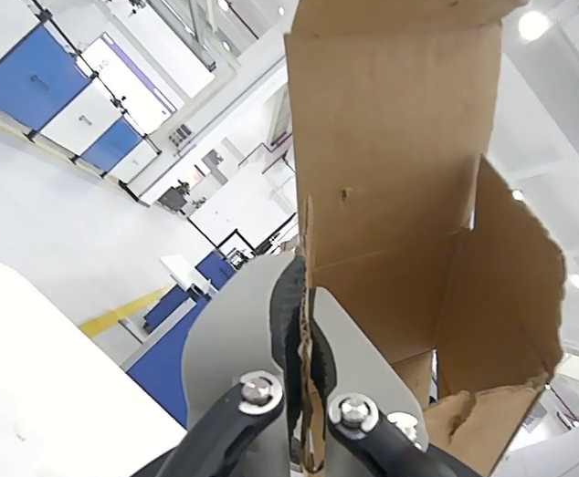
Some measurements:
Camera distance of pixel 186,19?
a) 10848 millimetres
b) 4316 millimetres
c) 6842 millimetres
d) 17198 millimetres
c
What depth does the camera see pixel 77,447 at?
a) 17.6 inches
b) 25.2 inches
a
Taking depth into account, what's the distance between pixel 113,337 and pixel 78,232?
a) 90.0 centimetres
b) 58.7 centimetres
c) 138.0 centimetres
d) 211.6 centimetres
c
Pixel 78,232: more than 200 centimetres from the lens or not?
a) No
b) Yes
b
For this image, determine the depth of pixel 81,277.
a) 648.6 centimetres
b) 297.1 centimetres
b
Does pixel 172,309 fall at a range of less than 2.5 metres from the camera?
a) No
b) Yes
a
